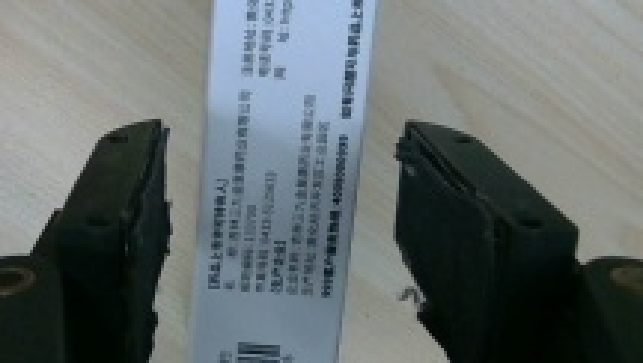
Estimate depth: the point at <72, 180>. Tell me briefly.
Around 7.9 inches.
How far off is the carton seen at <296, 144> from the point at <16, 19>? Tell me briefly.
Close to 4.8 inches.
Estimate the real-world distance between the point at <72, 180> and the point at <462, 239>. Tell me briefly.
~5.9 inches
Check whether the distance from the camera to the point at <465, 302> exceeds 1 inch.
Yes.
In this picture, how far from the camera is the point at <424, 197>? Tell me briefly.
It's roughly 3.8 inches from the lens.
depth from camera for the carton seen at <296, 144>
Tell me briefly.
Close to 4.5 inches.
